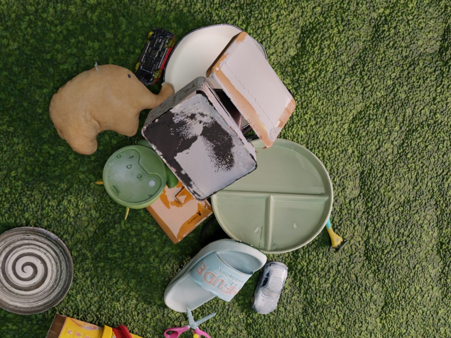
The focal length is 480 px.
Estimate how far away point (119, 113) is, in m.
0.822
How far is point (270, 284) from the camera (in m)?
1.010
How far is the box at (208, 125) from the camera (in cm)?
83.4
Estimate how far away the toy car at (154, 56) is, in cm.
89.4
